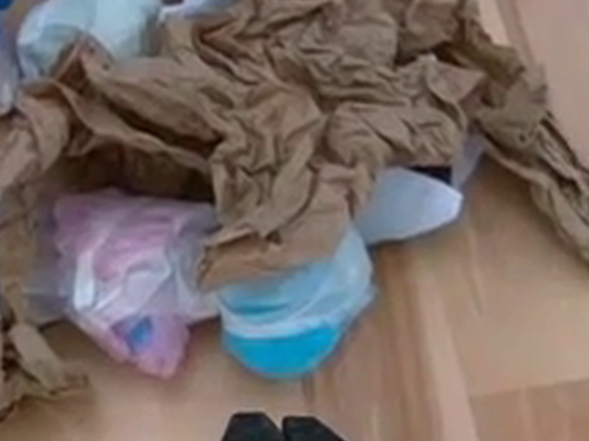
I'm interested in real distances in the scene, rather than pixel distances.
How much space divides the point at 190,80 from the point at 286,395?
89mm

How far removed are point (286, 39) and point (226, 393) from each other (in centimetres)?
10.7

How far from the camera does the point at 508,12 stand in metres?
0.309

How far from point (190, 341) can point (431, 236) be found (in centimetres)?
7.8

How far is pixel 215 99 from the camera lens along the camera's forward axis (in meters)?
0.226

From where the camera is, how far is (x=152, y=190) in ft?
0.801

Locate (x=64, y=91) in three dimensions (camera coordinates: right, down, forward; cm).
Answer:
(-5.8, -3.2, 22.0)

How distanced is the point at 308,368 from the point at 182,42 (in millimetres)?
99

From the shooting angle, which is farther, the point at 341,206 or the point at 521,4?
the point at 521,4

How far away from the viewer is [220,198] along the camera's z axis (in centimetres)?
22.0

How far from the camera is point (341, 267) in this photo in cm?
22.5

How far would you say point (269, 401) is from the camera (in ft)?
0.792

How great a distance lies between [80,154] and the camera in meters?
0.227

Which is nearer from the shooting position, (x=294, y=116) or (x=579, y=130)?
(x=294, y=116)

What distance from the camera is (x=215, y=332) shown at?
251mm

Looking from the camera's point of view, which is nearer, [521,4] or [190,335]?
[190,335]

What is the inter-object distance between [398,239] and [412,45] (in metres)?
0.059

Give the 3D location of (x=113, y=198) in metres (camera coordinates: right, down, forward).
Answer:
(-0.049, -0.006, 0.239)

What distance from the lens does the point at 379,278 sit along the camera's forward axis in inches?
10.26

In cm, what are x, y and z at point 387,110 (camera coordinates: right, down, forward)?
(2.4, -2.8, 23.9)

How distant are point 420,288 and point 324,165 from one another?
58 mm
